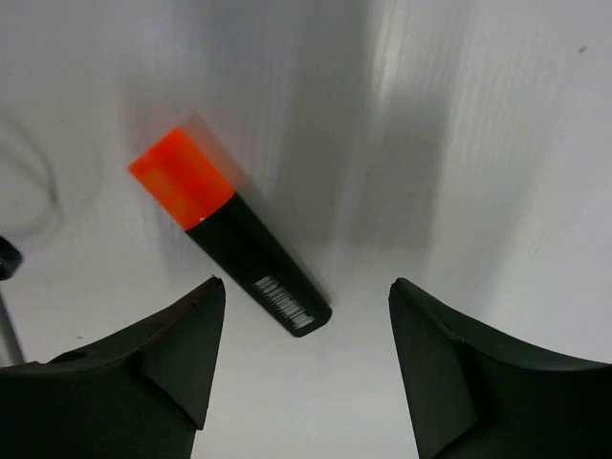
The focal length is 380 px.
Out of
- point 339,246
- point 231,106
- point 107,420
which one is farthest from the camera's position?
point 339,246

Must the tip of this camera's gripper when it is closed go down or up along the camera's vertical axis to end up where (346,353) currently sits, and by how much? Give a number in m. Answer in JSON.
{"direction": "down", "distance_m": 0.039}

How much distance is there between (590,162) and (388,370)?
0.131 m

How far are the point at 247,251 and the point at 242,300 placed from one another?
36 millimetres

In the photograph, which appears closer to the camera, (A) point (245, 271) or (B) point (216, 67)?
(B) point (216, 67)

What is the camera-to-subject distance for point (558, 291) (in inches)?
6.74

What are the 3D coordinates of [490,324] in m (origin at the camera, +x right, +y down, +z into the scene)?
(0.085, 0.044, 0.180)

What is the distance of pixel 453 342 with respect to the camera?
0.281 feet

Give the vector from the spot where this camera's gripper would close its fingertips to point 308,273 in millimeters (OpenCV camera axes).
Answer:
(1, -4, 22)

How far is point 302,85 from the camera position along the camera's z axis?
0.444 feet

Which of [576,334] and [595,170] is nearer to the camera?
[595,170]

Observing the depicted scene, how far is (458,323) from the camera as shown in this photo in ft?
0.322

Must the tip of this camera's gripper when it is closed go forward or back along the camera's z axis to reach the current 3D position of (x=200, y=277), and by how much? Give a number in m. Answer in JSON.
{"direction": "forward", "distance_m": 0.024}

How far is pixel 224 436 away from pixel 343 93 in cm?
20.3

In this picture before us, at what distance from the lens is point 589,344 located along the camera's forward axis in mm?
185

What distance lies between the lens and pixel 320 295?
0.573 ft

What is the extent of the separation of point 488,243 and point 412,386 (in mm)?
77

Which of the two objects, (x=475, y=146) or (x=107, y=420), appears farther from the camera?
(x=475, y=146)

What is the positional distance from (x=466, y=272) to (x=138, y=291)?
0.152 m

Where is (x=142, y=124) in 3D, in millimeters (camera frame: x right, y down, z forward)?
(-65, -42, 143)

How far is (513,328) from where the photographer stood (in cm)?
18.1

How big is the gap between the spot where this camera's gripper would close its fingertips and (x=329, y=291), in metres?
0.028

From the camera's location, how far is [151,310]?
18.2cm

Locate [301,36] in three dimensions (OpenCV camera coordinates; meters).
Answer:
(-0.004, -0.068, 0.128)

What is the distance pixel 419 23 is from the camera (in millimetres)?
126

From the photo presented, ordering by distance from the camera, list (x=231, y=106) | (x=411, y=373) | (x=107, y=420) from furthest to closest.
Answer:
(x=231, y=106) > (x=411, y=373) > (x=107, y=420)

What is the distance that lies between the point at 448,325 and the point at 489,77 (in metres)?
0.091
